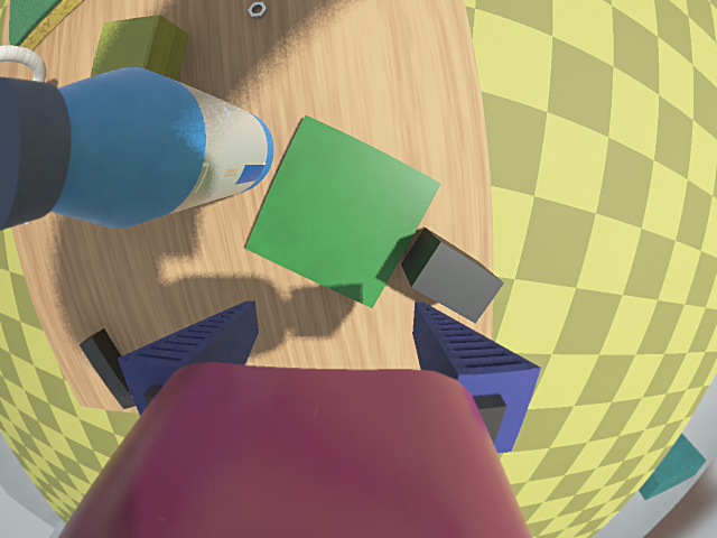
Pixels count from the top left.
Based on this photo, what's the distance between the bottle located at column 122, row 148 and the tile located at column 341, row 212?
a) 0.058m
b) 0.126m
b
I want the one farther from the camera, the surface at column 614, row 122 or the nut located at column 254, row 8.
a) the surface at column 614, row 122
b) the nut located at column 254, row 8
a
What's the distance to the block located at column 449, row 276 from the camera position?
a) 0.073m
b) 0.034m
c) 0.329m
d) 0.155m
d
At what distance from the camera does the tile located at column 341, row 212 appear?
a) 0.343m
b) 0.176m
b
